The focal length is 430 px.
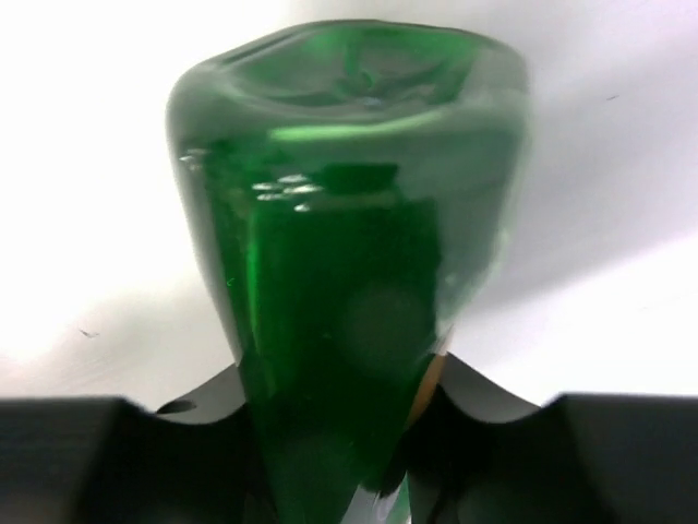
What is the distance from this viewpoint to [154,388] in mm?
187

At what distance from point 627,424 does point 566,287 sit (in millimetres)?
160

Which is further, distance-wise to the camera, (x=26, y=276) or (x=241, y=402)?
(x=26, y=276)

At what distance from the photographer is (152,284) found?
15.4 cm

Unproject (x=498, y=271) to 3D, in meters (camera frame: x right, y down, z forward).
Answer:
(0.057, 0.002, 0.168)

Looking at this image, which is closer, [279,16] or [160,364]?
[279,16]

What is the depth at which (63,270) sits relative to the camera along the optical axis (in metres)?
0.146

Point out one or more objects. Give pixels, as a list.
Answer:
- green bottle (349,218)

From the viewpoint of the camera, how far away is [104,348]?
170 mm

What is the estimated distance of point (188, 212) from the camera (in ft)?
0.444

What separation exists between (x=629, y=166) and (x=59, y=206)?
0.618 ft

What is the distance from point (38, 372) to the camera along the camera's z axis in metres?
0.175

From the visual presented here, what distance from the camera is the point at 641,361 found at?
0.215 meters

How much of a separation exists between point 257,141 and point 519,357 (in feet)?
0.524

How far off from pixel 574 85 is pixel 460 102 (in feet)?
0.116

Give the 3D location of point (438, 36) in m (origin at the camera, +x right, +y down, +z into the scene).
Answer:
(0.023, -0.063, 0.115)

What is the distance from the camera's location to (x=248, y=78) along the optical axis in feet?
0.370

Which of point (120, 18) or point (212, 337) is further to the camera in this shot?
point (212, 337)
